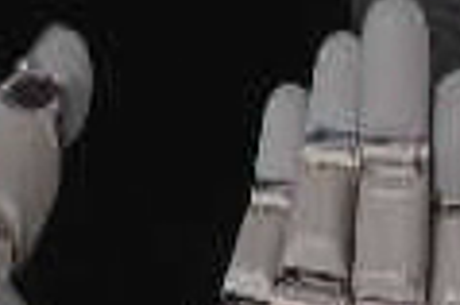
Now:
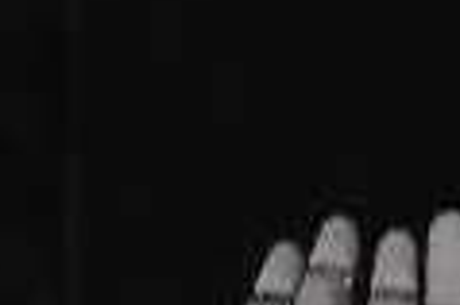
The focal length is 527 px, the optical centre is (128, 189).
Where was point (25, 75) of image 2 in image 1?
out of view
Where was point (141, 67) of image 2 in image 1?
[20, 37]
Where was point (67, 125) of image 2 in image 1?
out of view
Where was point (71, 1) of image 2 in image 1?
out of view
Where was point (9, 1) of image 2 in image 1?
out of view
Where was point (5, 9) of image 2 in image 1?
out of view
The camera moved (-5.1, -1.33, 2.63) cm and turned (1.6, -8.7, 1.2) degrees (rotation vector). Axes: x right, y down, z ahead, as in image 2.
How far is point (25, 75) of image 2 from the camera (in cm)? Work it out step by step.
Match in image 1: out of view, so can't triangulate
Depth by eye ≈ 61.0 cm
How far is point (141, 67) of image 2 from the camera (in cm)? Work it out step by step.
Match in image 1: (20, 37)
Lens distortion: too large to triangulate
Depth by eye ≈ 59.0 cm
